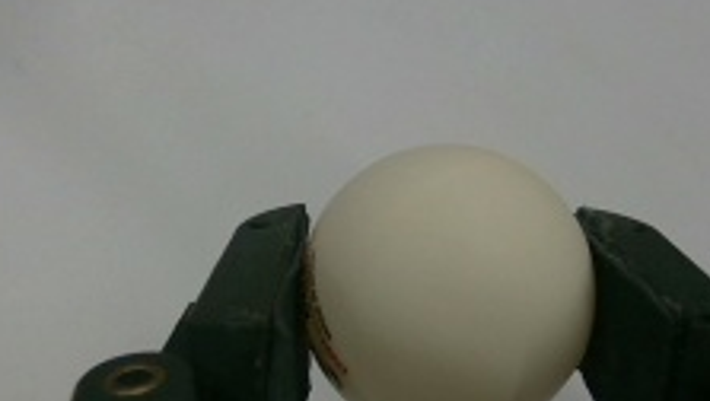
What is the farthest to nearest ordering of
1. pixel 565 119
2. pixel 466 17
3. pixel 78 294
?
1. pixel 466 17
2. pixel 565 119
3. pixel 78 294

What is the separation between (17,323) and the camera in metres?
0.17

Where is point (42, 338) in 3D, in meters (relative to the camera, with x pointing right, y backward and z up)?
(-0.077, -0.172, -0.034)

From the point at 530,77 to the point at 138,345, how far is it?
0.16 metres

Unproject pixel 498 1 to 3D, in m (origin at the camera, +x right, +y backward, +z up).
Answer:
(0.055, -0.264, 0.076)

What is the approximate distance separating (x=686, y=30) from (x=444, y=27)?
100 mm

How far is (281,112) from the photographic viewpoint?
221mm

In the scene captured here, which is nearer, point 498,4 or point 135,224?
point 135,224

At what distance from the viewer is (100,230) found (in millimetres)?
191

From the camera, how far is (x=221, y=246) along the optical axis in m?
0.19

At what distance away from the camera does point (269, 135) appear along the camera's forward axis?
0.21 m

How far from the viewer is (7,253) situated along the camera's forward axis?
7.24 inches

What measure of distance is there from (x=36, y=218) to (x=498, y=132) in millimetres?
141

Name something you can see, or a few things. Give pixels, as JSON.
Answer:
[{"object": "cream-white ball", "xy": [450, 288]}]

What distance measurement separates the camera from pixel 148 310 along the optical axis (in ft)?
0.59

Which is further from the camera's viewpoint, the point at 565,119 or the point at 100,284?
the point at 565,119

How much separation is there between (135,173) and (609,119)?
0.16 meters

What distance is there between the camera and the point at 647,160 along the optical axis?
9.06 inches
